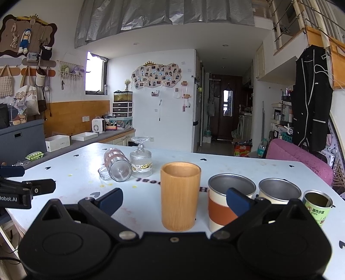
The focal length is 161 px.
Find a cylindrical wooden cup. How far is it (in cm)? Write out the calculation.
Location: (180, 195)
Edge pixels: (160, 196), (198, 196)
Size in the image = 198 − 160 = 38 px
Real size ≈ 6.4 cm
Distance = focal length × real size / size in the image = 161 × 6.4 / 38 = 27.1 cm
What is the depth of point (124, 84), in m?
2.732
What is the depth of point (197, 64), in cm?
251.1
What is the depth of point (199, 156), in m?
0.715
